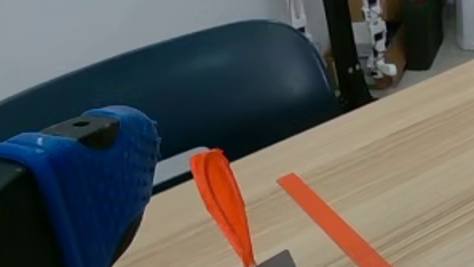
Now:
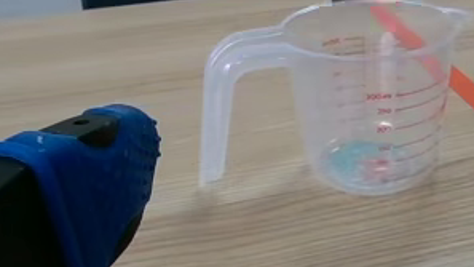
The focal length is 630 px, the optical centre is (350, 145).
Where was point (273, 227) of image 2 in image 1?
out of view
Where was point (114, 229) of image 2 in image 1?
on the gripper
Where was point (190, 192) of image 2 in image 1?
out of view
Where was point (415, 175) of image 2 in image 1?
out of view
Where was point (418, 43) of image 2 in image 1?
out of view
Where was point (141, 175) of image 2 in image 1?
on the gripper
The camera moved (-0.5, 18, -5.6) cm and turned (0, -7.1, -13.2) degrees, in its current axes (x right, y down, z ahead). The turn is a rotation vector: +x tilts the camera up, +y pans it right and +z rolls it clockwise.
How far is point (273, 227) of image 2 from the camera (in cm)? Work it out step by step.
Match in image 1: out of view, so can't triangulate
Depth: about 31.9 cm
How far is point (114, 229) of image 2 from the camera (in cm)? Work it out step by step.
Match in image 1: it moves with the camera, so can't triangulate
Depth: about 10.9 cm
